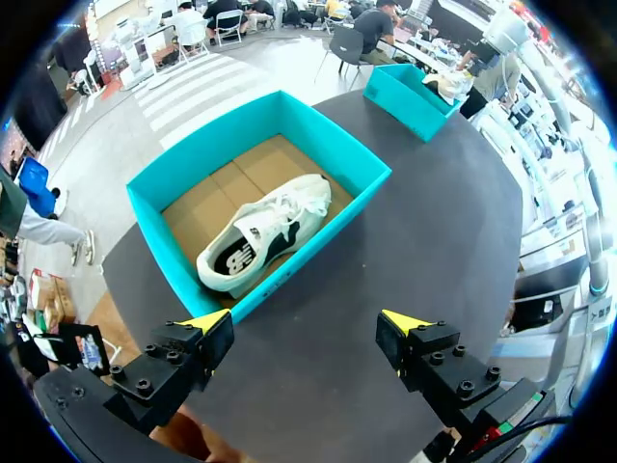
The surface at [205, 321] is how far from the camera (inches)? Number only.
3.4

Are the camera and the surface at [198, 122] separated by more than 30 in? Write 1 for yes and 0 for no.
1

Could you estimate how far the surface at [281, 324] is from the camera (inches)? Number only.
13.7

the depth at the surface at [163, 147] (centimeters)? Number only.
135.2

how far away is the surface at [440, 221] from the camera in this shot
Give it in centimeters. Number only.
47.4

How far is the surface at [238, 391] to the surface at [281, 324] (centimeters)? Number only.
16.9

